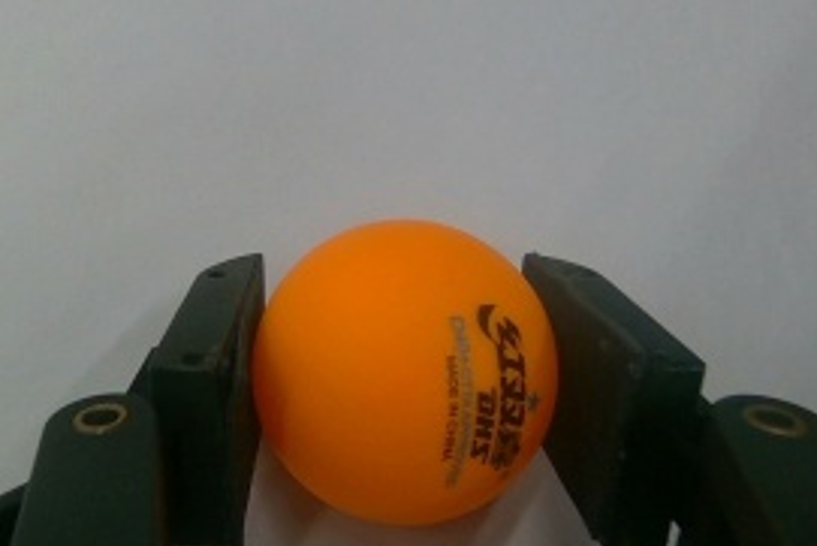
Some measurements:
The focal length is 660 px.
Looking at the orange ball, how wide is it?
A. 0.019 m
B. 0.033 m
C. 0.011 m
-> B.
